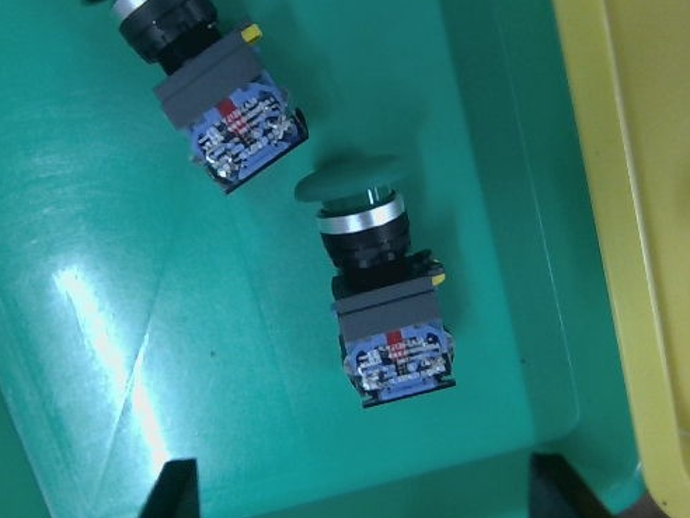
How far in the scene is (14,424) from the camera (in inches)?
9.57

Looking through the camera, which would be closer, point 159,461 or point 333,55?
point 333,55

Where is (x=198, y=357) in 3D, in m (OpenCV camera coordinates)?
(-0.054, 0.036, 0.241)

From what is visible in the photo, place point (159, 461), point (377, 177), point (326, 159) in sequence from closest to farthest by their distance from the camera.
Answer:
point (377, 177), point (326, 159), point (159, 461)

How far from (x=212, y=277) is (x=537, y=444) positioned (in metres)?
0.138

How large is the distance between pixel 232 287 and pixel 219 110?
0.068 metres

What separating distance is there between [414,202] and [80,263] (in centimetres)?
12.2

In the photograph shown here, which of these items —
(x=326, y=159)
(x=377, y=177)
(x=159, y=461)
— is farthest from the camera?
(x=159, y=461)

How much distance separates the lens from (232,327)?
9.42 inches

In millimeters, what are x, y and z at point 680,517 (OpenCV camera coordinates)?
(115, 89, 231)

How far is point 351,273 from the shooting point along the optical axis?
0.688 ft

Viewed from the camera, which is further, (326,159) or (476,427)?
(476,427)

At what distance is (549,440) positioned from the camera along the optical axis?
0.832ft

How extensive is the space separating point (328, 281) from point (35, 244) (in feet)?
0.349

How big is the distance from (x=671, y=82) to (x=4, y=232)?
0.782 ft

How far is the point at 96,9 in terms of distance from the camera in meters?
0.214

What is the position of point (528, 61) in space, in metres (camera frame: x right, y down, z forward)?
(0.060, -0.065, 0.215)

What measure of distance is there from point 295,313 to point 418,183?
0.065m

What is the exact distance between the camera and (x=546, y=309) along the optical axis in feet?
0.793

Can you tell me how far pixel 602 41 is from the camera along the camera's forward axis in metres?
0.195

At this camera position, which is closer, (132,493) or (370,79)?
(370,79)

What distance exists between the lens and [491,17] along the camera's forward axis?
8.63 inches

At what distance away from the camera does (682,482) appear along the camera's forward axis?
22.7 cm
